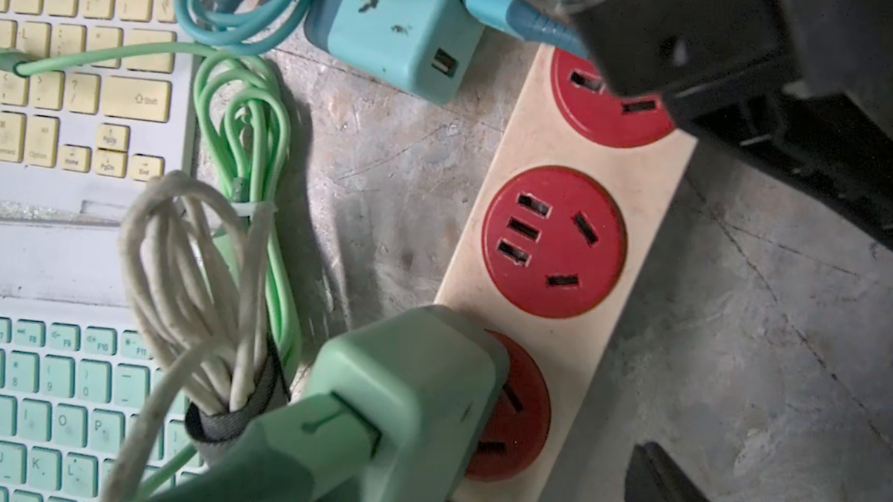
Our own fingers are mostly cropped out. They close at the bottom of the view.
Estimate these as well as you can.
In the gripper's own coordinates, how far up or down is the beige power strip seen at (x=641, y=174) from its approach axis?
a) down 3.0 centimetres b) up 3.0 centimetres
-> b
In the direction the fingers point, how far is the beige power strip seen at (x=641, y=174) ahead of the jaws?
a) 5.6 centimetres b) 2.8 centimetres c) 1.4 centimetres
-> a
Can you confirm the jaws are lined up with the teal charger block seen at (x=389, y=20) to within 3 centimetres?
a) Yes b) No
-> b
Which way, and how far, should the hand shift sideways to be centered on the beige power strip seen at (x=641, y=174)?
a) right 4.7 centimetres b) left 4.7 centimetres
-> a
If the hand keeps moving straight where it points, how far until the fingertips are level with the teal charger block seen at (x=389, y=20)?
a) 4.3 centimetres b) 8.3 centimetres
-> b
